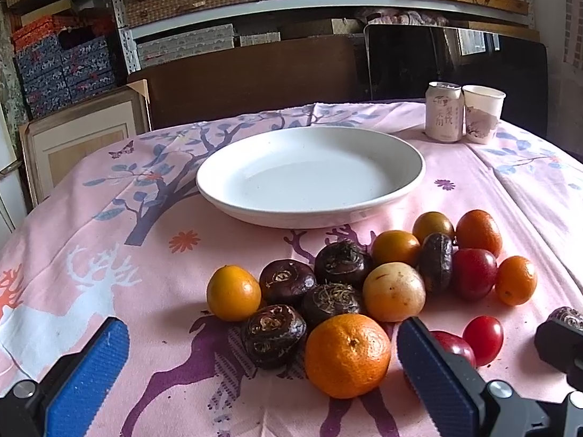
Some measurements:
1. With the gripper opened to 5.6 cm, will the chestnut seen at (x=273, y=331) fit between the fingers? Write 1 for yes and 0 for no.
1
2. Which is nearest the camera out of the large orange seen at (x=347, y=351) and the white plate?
the large orange
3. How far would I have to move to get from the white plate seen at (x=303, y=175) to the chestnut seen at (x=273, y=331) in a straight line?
24.7 cm
